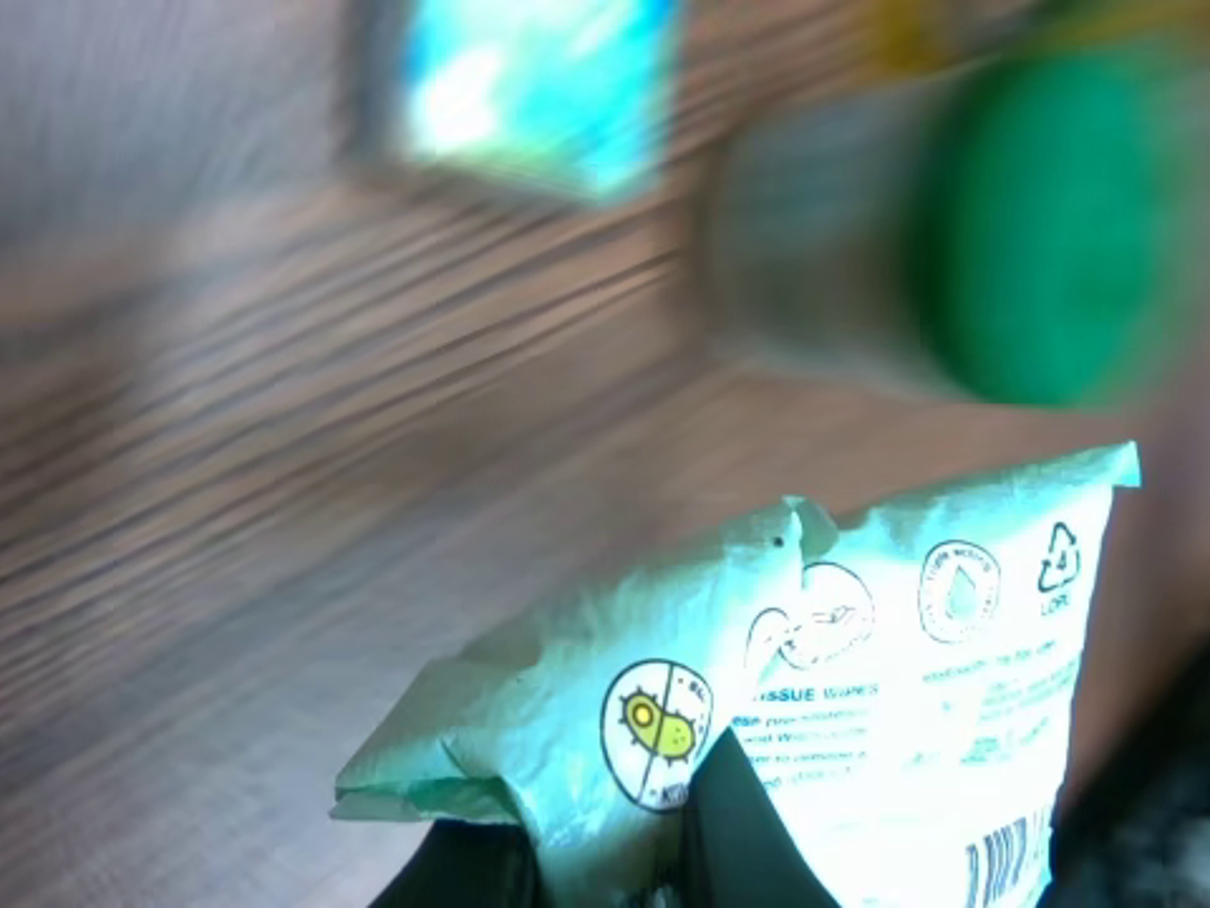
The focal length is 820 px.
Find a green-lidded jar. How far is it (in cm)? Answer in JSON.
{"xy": [954, 225], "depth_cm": 14.4}
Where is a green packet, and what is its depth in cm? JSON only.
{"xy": [550, 730], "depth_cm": 7.3}
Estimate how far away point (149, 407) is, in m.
0.15
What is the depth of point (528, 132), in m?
0.16
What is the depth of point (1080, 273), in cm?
16.5
